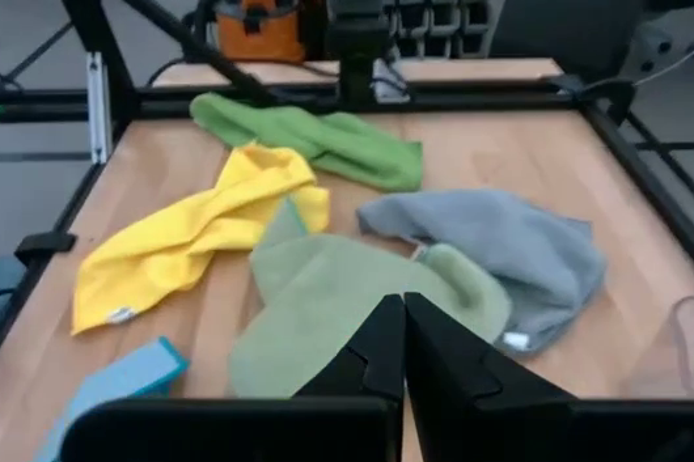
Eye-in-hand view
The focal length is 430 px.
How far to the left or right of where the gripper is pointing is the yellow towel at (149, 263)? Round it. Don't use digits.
Twenty-four centimetres left
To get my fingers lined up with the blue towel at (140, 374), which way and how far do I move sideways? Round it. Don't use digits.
Twenty centimetres left
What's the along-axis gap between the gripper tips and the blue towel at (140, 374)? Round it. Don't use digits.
Twenty centimetres
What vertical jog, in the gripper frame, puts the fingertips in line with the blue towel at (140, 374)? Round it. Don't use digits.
Eighteen centimetres down
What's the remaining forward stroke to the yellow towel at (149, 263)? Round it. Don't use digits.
Thirty-two centimetres
